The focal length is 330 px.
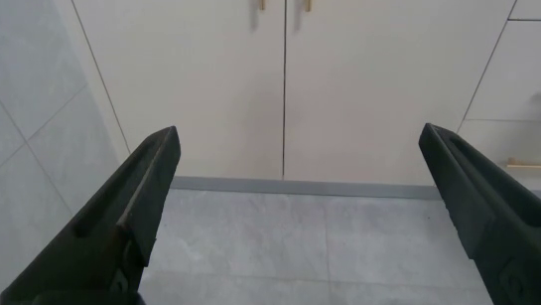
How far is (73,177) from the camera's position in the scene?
70.7 centimetres

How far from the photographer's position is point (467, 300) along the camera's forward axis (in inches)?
31.06

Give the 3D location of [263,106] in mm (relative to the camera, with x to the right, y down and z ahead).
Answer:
(-15, -107, 759)

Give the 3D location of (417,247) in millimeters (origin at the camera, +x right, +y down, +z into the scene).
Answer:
(412, 267, 890)

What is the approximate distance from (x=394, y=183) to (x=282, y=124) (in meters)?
0.379

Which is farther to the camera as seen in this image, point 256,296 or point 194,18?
point 256,296

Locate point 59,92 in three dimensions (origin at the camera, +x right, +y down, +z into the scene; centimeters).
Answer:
(-42.0, -11.9, 64.6)

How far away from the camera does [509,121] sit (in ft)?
2.471

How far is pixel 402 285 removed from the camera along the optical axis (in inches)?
32.23

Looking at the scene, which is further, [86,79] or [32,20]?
[86,79]

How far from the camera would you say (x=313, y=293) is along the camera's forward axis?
812 mm

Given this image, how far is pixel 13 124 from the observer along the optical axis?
54.5 cm

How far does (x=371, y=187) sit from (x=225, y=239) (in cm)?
46.5

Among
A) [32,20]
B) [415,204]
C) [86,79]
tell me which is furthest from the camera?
[415,204]

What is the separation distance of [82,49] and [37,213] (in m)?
0.342

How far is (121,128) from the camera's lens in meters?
0.825

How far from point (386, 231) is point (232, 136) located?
1.703 feet

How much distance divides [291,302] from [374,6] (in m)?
0.689

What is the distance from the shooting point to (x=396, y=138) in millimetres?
802

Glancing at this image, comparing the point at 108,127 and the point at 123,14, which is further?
the point at 108,127

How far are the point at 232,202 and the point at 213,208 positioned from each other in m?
0.059

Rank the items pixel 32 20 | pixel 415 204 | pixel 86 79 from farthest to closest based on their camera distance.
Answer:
1. pixel 415 204
2. pixel 86 79
3. pixel 32 20

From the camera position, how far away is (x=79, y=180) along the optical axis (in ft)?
2.385
